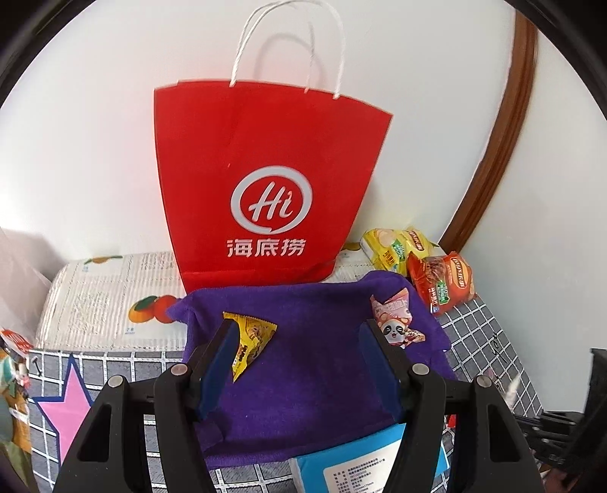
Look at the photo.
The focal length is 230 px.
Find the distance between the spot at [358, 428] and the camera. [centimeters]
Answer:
I'd say 20.8 centimeters.
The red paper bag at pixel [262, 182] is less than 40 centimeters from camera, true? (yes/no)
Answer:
Yes
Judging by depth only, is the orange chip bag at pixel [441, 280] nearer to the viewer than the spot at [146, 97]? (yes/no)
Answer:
No
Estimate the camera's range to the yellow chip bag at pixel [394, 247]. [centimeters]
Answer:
It's 39.9 centimeters away.
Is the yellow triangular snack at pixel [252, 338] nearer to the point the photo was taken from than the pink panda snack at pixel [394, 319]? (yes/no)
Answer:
Yes
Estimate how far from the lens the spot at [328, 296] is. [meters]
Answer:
About 0.328 meters.
